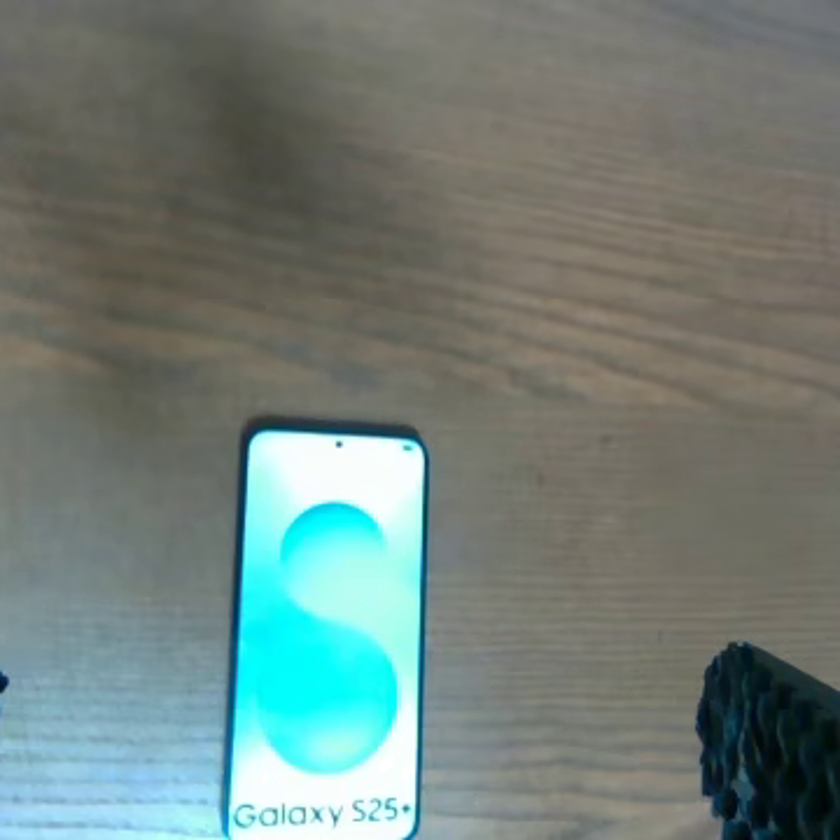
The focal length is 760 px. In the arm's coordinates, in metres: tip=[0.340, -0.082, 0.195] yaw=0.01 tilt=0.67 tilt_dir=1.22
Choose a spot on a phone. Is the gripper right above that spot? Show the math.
Phone: at (332, 509)
Spot straight below the gripper: (201, 590)
Error right in the image ~ 0.048 m
Error up in the image ~ 0.032 m
Image right, in the arm's axes = (cos(yaw), sin(yaw)) = (cos(0.01), sin(0.01)) = (1.000, 0.010)
Image up, in the arm's axes = (-sin(yaw), cos(yaw)) = (-0.010, 1.000)
Move = error right * image right + error up * image up = 0.048 * (1.000, 0.010) + 0.032 * (-0.010, 1.000) = (0.048, 0.032) m
Target = tip + move = (0.340, -0.082) + (0.048, 0.032) = (0.388, -0.050) m
Distance to move = sqrt(0.048**2 + 0.032**2) = 0.058 m
Lined up (within 0.02 m)? 0.058 >= 0.02, so no
